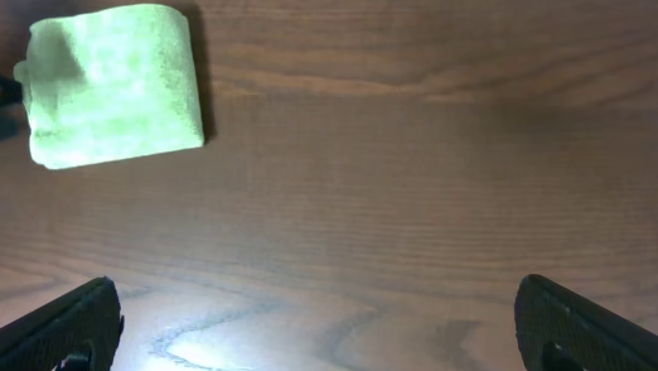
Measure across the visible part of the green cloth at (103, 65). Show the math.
Actual size ≈ 12.7 cm
Edge pixels: (95, 13), (118, 159)
Size in the image = sqrt((118 - 95)^2 + (159 - 13)^2) = 148 px
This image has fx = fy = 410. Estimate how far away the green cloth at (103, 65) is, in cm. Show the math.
Depth = focal length * actual size / size in the image = 410 * 12.7 / 148 = 35.2 cm
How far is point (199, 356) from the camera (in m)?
0.337
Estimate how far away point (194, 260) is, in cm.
35.2
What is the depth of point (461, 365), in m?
0.313
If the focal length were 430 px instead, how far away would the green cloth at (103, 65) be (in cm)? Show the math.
Depth = focal length * actual size / size in the image = 430 * 12.7 / 148 = 36.9 cm
